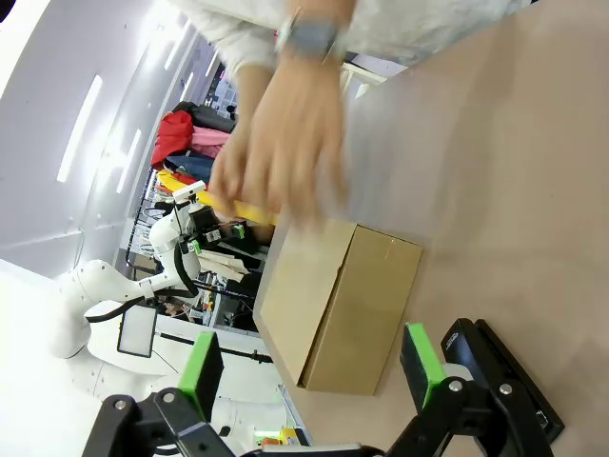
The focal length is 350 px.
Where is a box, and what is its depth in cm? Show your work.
Position in the image: (335, 299)
Endpoints: (305, 388), (360, 225)
Size in pixels = √((360 − 305)² + (388 − 225)²) = 172 px
Actual size ≈ 17.6 cm
Distance = focal length × actual size / size in pixels = 350 × 17.6 / 172 = 35.8 cm
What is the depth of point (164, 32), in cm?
399.6
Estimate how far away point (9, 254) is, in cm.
202.5
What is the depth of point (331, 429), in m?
0.421
